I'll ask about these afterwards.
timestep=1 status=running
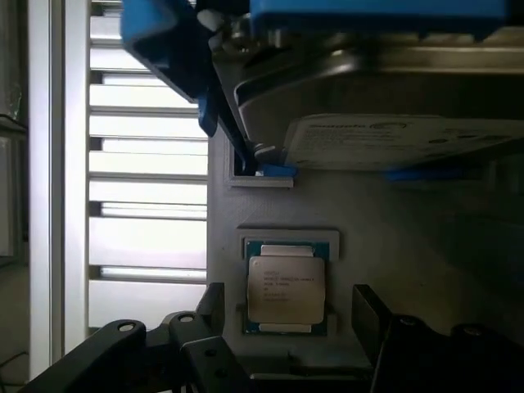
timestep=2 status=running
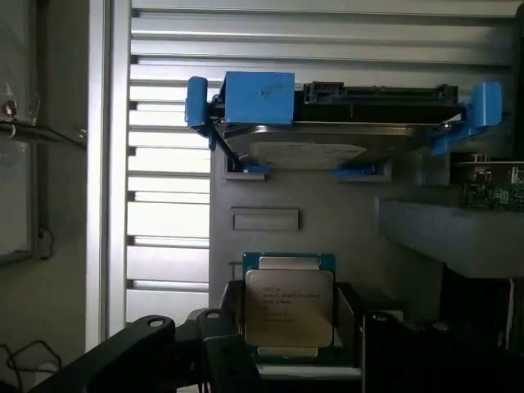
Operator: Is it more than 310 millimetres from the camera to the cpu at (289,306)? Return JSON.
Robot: {"value": false}
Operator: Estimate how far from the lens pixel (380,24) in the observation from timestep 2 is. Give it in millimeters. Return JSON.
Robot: {"value_mm": 275}
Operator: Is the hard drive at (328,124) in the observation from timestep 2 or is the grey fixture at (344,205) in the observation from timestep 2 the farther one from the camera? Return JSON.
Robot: {"value": "grey fixture"}
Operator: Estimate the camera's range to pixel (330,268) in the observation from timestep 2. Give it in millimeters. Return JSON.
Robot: {"value_mm": 146}
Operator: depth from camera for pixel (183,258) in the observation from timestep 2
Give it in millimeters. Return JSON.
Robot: {"value_mm": 287}
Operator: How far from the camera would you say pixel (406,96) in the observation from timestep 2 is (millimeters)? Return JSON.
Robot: {"value_mm": 125}
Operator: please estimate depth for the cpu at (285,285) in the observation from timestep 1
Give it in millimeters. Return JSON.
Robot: {"value_mm": 175}
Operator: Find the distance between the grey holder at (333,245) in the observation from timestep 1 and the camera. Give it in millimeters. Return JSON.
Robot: {"value_mm": 178}
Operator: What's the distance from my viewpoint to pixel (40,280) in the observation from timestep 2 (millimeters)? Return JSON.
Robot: {"value_mm": 1145}
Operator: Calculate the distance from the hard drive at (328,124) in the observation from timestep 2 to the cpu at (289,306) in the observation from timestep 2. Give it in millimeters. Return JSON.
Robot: {"value_mm": 77}
